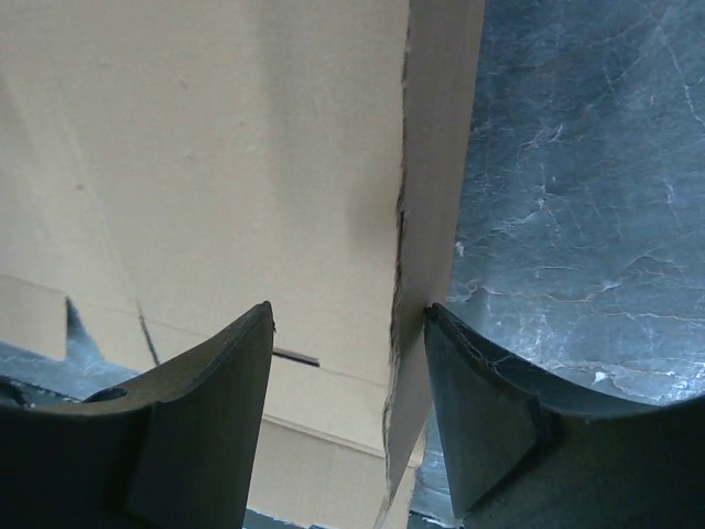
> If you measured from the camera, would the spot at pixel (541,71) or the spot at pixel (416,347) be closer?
The spot at pixel (541,71).
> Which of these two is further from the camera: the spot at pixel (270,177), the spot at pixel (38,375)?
The spot at pixel (38,375), by depth.
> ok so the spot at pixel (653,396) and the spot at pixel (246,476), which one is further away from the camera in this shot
That would be the spot at pixel (653,396).
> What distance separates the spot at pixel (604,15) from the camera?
11.2 cm, roughly.
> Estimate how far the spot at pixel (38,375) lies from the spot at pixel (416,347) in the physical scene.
Roughly 37.2 cm in a straight line.
